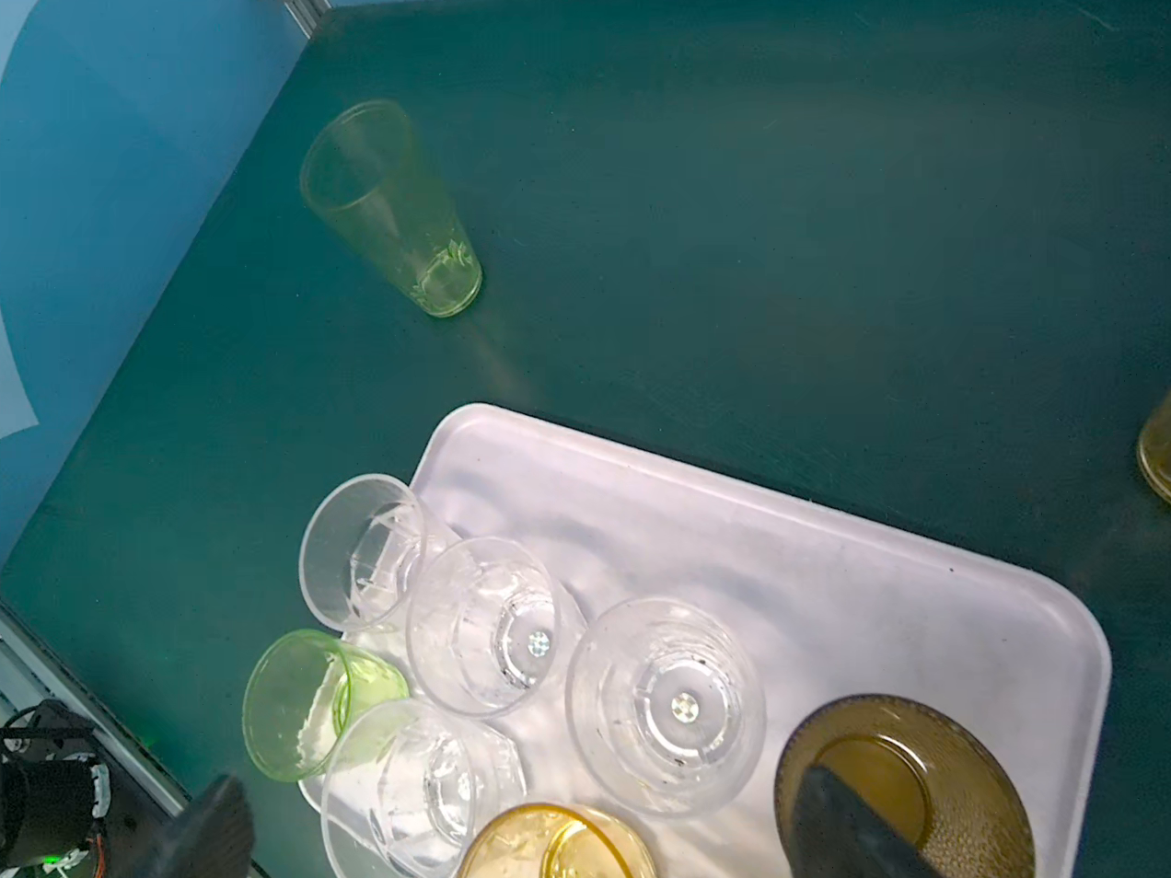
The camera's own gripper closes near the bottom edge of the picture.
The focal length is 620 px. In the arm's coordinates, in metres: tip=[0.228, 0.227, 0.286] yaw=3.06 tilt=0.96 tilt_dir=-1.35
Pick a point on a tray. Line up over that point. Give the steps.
Tray: at (861, 607)
Going straight down, the gripper lands at: (700, 791)
Gap right in the picture ≈ 0.091 m
Gap up in the picture ≈ 0.083 m
Picture right, in the arm's axes = (cos(yaw), sin(yaw)) = (cos(3.06), sin(3.06)) = (-0.997, 0.082)
Picture up, in the arm's axes = (-sin(yaw), cos(yaw)) = (-0.082, -0.997)
Move = gap right * picture right + gap up * picture up = 0.091 * (-0.997, 0.082) + 0.083 * (-0.082, -0.997) = (-0.098, -0.075) m
Goal = tip + move = (0.228, 0.227) + (-0.098, -0.075) = (0.130, 0.152) m
Distance to move = sqrt((-0.098)^2 + (-0.075)^2) = 0.123 m
Lined up to begin with (within 0.02 m)? 0.123 >= 0.02, so no
